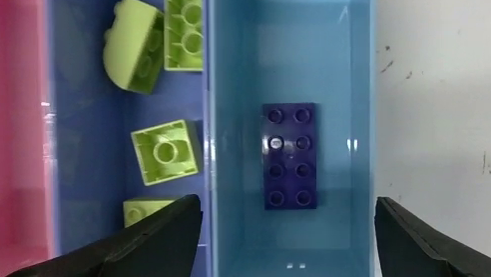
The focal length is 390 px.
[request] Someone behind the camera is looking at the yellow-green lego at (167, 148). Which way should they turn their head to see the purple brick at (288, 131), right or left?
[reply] right
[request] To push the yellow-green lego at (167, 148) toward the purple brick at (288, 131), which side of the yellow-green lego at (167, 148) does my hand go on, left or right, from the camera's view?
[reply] left
